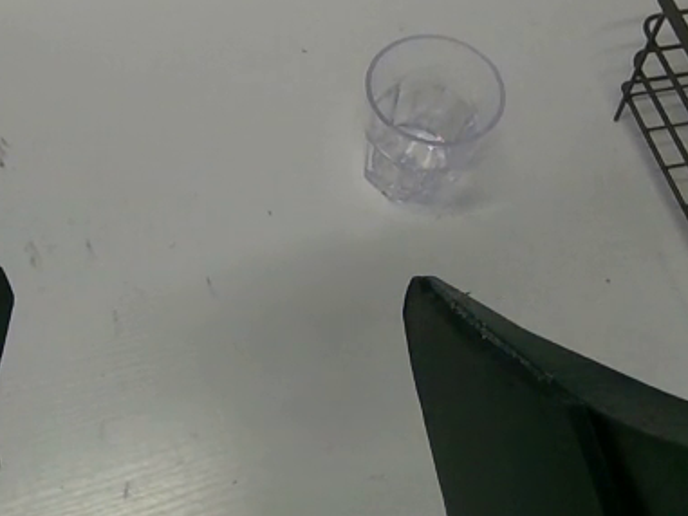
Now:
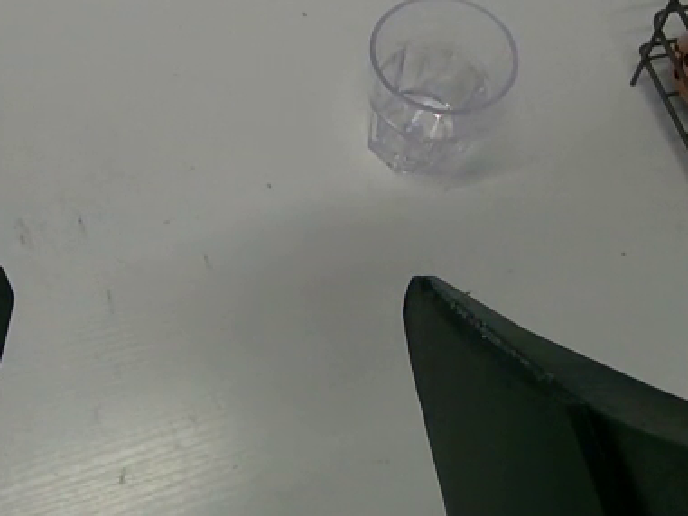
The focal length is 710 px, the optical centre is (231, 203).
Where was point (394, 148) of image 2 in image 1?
[389, 178]
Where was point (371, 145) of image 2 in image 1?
[366, 175]
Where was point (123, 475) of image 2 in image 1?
[127, 489]
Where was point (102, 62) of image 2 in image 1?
[110, 93]
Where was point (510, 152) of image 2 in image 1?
[499, 183]
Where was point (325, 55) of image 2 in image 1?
[324, 89]
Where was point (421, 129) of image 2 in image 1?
[415, 159]
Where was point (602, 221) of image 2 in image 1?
[587, 248]
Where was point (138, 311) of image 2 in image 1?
[143, 331]
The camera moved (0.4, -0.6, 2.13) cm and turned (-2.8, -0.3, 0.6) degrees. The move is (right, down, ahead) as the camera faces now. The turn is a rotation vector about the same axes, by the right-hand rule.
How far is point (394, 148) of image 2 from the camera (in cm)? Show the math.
Match in image 1: (389, 178)
Lens distortion: small
Without the rotation = (389, 178) rotated by (2.8, 0.3, -0.6) degrees = (393, 141)
Disparity in y = 141 - 148 = -7 px, too small to triangulate
Depth: about 46.3 cm
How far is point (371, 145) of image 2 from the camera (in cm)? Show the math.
Match in image 1: (366, 175)
Lens distortion: small
Without the rotation = (366, 175) rotated by (2.8, 0.3, -0.6) degrees = (370, 139)
Disparity in y = 139 - 145 = -6 px, too small to triangulate
Depth: about 47.3 cm
